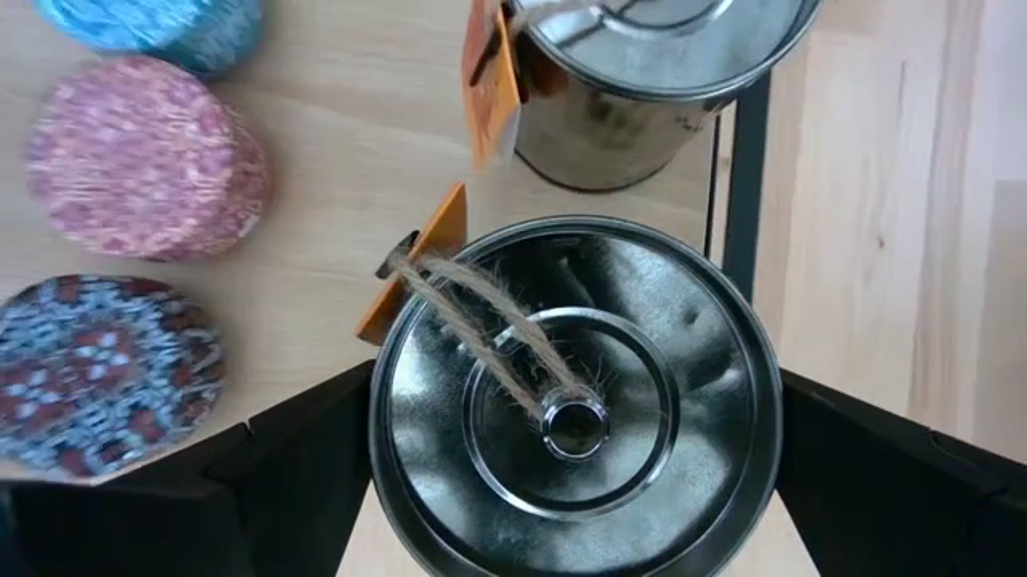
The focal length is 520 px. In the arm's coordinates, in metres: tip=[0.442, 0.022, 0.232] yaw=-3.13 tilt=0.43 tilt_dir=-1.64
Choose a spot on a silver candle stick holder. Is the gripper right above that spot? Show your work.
Silver candle stick holder: pixel (580, 399)
Where the gripper would land: (566, 384)
Gap right in the picture ≈ 0.000 m
Gap up in the picture ≈ 0.000 m
Picture right, in the arm's axes = (cos(yaw), sin(yaw)) = (cos(-3.13), sin(-3.13)) = (-1.000, -0.012)
Picture up, in the arm's axes = (-sin(yaw), cos(yaw)) = (0.012, -1.000)
Move = gap right × picture right + gap up × picture up = 0.000 × (-1.000, -0.012) + 0.000 × (0.012, -1.000) = (0.000, 0.000) m
Goal = tip + move = (0.442, 0.022) + (0.000, 0.000) = (0.442, 0.022) m
Length of the move = √(0.000² + 0.000²) = 0.000 m
Lined up (within 0.02 m)? 0.000 < 0.02, so yes
